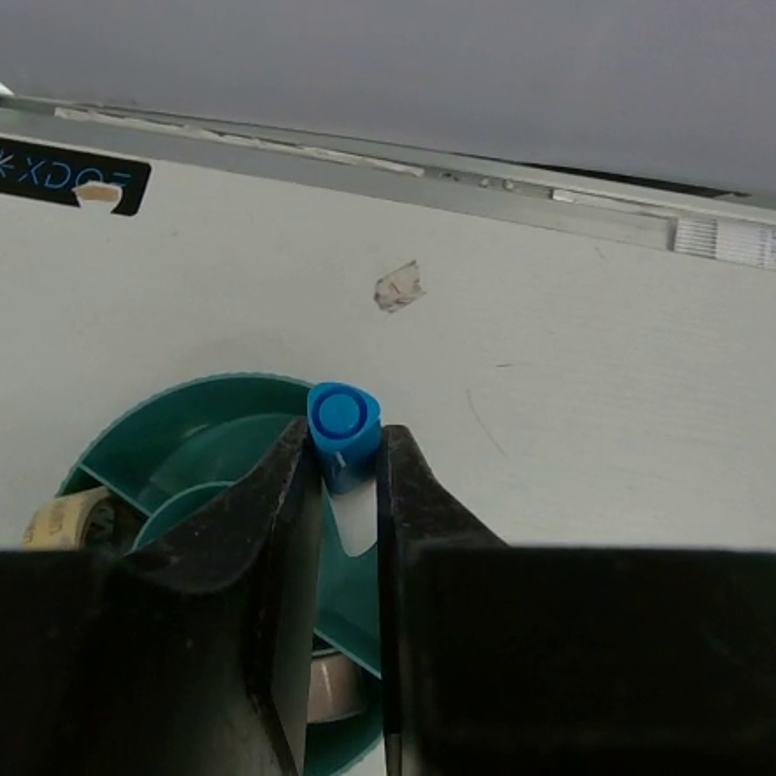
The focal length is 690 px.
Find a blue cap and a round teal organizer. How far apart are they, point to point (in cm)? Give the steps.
Blue cap: at (343, 415), depth ≈ 12.6 cm
Round teal organizer: at (190, 441), depth ≈ 30.1 cm
Offset across the image ≈ 8.0 cm
Depth offset = 30.1 - 12.6 = 17.5 cm
Distance = √(offset across the image² + depth offset²) = √(8.0² + 17.5²) = 19.2 cm
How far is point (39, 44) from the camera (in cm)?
37.8
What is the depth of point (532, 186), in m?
0.410
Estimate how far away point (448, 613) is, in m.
0.036
